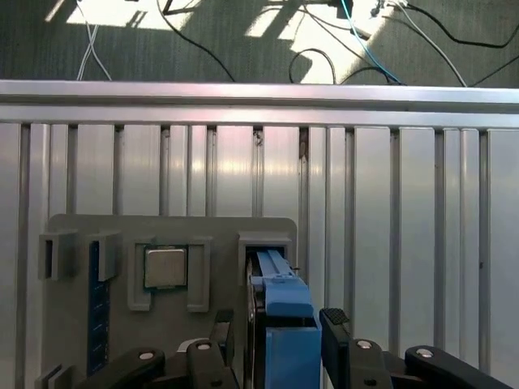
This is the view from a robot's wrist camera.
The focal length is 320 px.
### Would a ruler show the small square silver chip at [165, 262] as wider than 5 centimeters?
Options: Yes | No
No

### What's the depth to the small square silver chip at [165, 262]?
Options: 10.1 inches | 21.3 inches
10.1 inches

